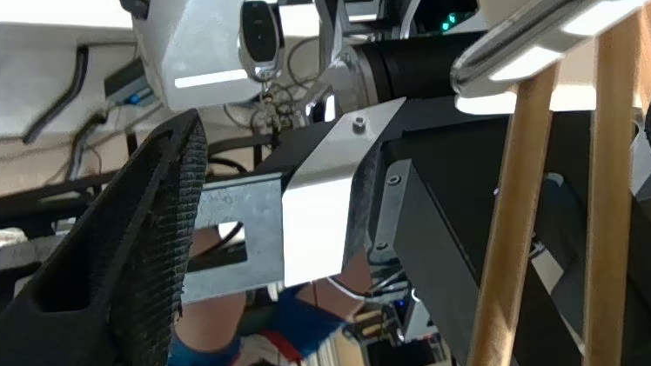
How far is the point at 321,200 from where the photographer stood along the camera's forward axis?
418 mm

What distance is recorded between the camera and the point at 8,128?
4.553 ft

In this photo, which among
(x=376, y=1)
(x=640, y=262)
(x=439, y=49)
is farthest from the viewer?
(x=376, y=1)

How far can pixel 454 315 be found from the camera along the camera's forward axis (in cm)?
40.6

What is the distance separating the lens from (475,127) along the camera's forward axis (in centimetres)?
43.2

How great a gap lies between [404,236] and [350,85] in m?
0.14

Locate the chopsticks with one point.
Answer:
(599,243)

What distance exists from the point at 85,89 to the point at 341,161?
104.1 centimetres

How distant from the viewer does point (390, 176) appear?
426 millimetres

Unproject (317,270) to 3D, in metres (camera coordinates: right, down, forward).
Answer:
(-0.007, 0.074, 0.493)

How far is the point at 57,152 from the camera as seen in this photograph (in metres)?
1.48

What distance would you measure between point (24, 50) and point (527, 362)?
109.9 centimetres

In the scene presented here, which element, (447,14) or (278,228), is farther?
(447,14)

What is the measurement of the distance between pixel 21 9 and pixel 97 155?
53.9 cm

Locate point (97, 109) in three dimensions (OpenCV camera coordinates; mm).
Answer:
(-528, -173, 1370)

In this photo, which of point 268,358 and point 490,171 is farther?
point 268,358

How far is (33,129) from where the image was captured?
1.42 meters

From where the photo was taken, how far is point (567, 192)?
40.3 cm
